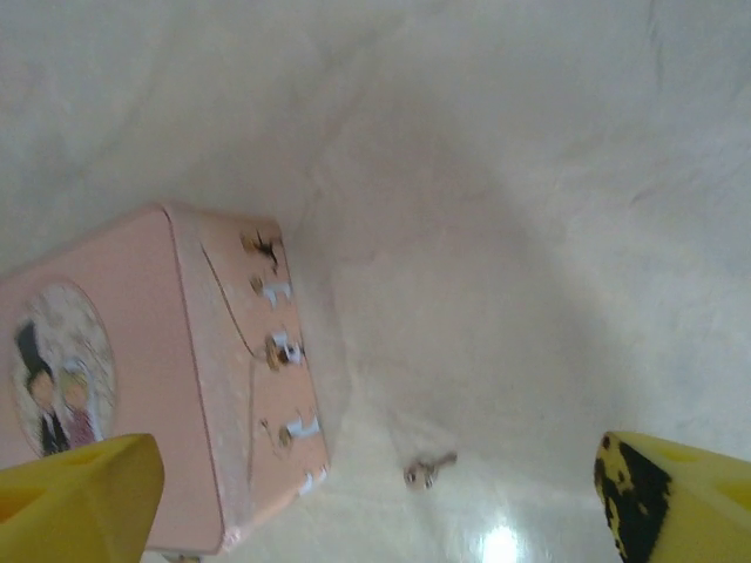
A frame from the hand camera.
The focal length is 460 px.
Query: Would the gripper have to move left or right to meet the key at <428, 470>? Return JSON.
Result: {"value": "right"}
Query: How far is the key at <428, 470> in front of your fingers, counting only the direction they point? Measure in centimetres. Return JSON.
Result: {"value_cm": 11.5}
